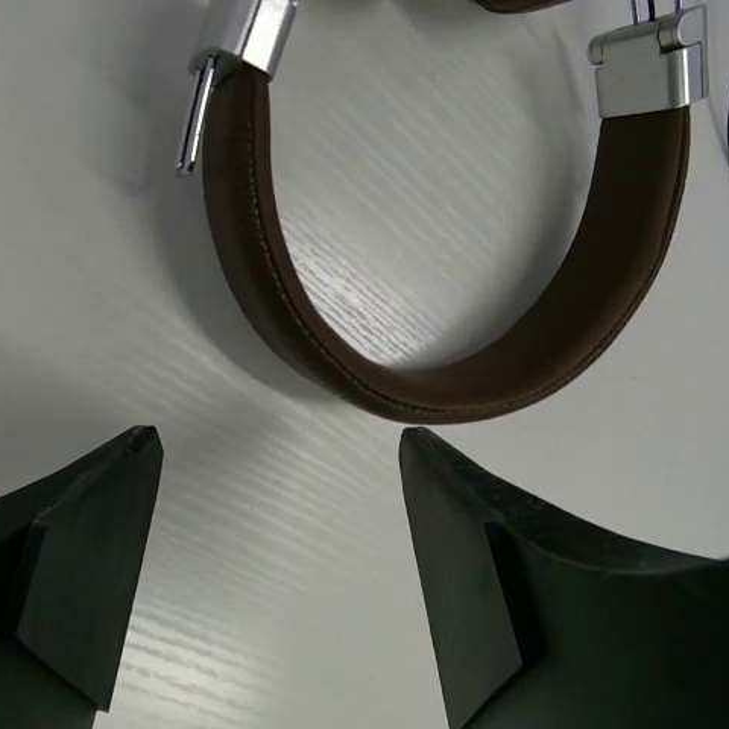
For horizontal centring in the image, the brown headband has to move to the left.
To line up with the gripper, the shiny metal slider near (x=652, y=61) should be shifted sideways, as seen in the image, to the left.
Considering only the image's vertical axis, the way the shiny metal slider lies from the brown headband is up.
